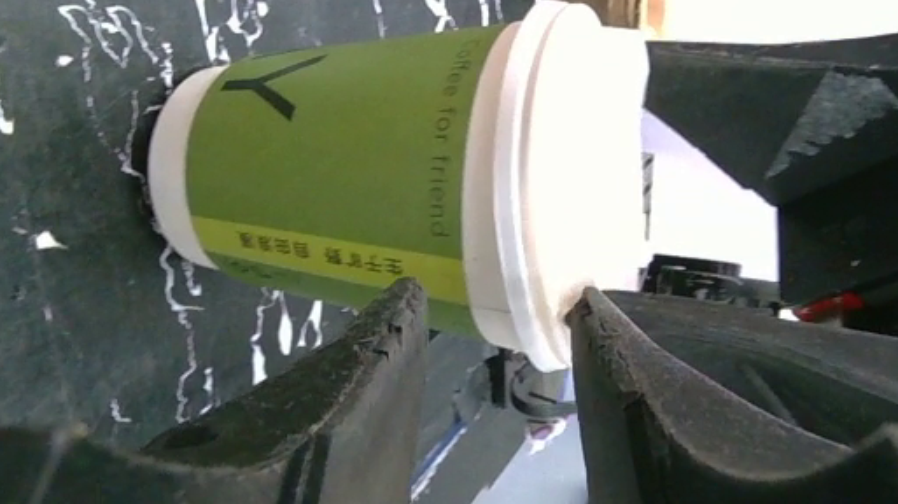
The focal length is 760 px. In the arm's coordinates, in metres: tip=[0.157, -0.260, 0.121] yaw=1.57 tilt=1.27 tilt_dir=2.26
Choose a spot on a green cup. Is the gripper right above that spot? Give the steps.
Green cup: at (426, 158)
Going straight down, the gripper lands at: (87, 242)
Gap right in the image: about 0.012 m
Gap up in the image: about 0.025 m
Image right, in the arm's axes = (cos(yaw), sin(yaw)) = (cos(1.57), sin(1.57)) = (0.001, 1.000)
Image up, in the arm's axes = (-sin(yaw), cos(yaw)) = (-1.000, 0.001)
Move = gap right * image right + gap up * image up = 0.012 * (0.001, 1.000) + 0.025 * (-1.000, 0.001) = (-0.025, 0.012) m
New position = tip + move = (0.157, -0.260) + (-0.025, 0.012) = (0.132, -0.248) m
Length of the move = sqrt((-0.025)^2 + 0.012^2) = 0.028 m
Lined up (within 0.02 m)? 0.028 >= 0.02, so no
